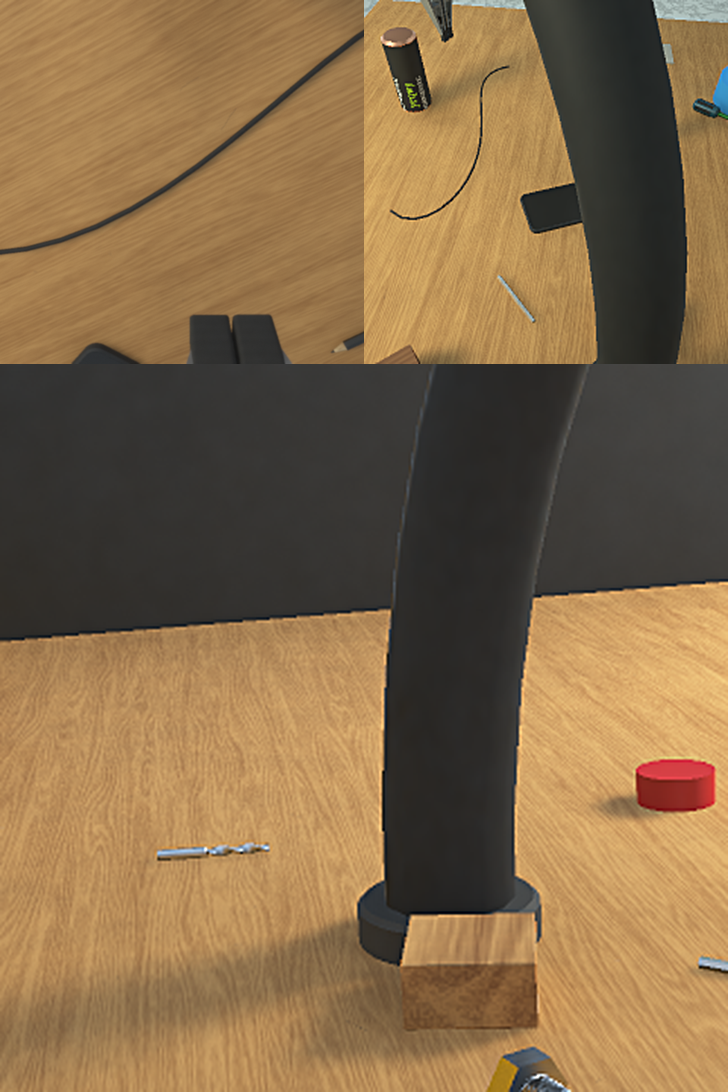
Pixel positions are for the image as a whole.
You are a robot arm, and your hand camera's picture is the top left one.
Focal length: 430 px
what is distance of the spot at 343,133 to the camera About 253mm.
If I'm looking through this camera, how far away is the spot at 11,104? About 235mm.
Depth reading at the spot at 46,176? About 254mm.
Using depth, how far is the spot at 46,176 from the spot at 343,133? About 179mm.
